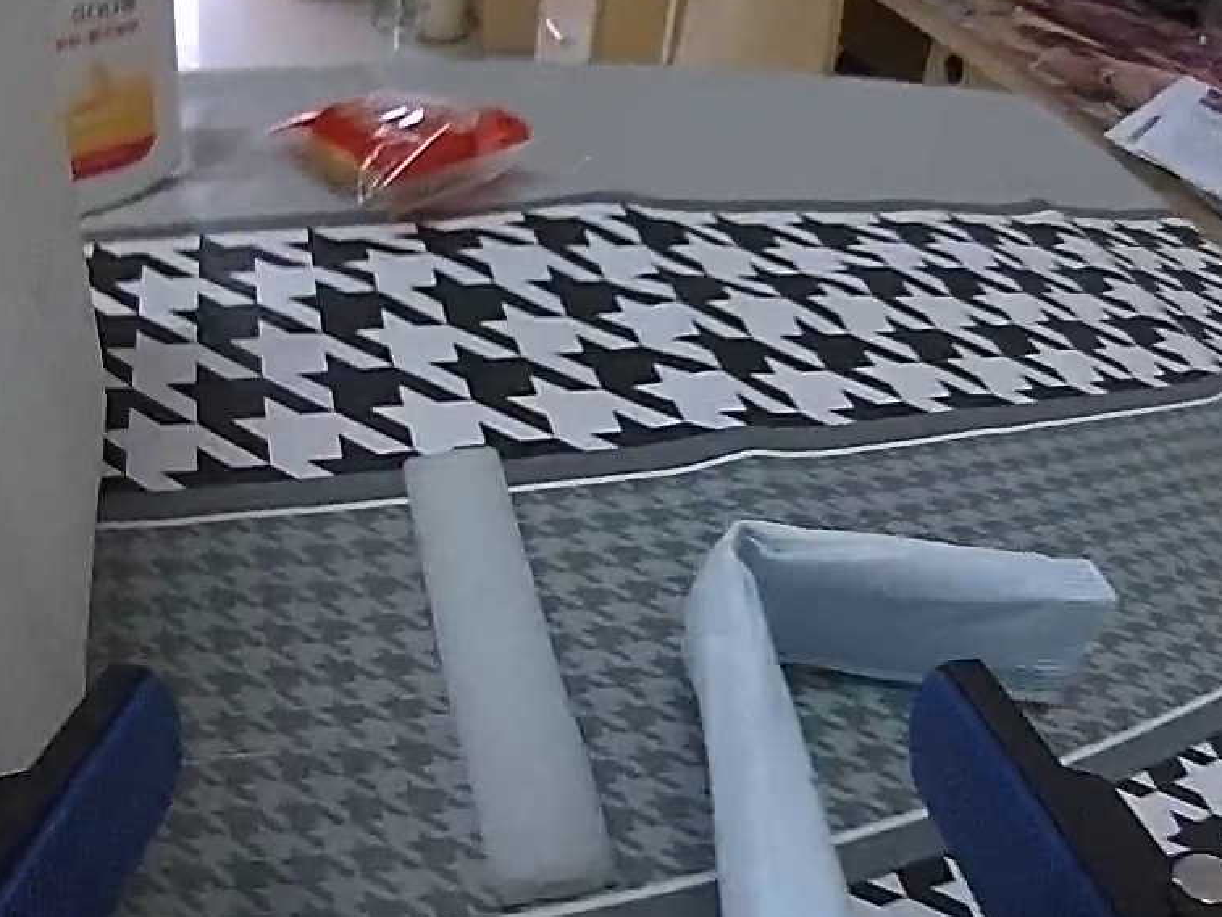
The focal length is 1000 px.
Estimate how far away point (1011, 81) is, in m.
0.609
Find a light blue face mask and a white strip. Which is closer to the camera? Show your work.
Light blue face mask: pixel (756, 738), depth ≈ 14.2 cm
White strip: pixel (512, 693), depth ≈ 18.2 cm
Compare the depths: 14.2 < 18.2
Answer: light blue face mask
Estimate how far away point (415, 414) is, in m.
0.257
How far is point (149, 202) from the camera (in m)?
0.325
